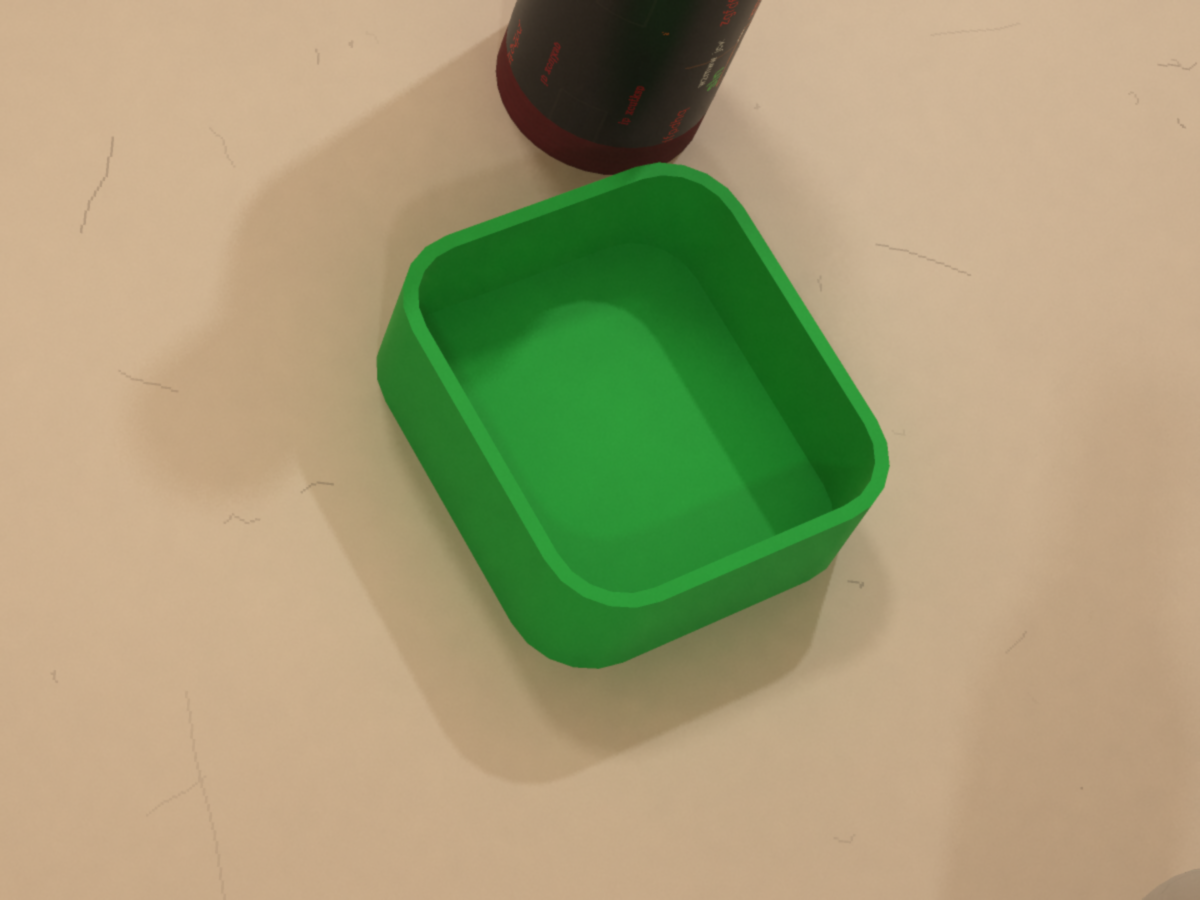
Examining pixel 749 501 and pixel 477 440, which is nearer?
pixel 477 440

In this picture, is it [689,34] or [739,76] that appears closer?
[689,34]

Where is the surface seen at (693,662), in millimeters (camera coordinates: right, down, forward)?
(25, 58, 828)

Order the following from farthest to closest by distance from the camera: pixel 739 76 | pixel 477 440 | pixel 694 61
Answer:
pixel 739 76 → pixel 694 61 → pixel 477 440

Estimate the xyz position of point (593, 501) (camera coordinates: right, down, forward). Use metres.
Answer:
(-0.002, 0.014, 0.841)

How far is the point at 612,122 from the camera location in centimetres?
87.3

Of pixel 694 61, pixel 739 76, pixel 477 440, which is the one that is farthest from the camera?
pixel 739 76

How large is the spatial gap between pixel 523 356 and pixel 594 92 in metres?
0.078

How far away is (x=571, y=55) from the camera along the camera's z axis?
0.855m

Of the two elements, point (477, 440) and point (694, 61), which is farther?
point (694, 61)

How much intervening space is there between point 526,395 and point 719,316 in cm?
6.6

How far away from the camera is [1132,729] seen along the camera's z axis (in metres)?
0.852

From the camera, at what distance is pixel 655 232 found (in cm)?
87.9

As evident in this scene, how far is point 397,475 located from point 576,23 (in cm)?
13.5

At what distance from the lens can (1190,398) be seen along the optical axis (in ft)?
2.988

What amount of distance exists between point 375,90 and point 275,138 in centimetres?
3.6

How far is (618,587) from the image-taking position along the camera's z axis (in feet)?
2.723

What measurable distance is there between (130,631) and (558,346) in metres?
0.151

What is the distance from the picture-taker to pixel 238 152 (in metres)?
0.869

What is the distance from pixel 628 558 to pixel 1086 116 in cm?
22.9

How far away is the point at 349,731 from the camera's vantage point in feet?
2.605

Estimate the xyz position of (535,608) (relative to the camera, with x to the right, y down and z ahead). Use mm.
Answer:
(-17, 42, 804)

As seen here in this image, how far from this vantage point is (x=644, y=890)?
794mm
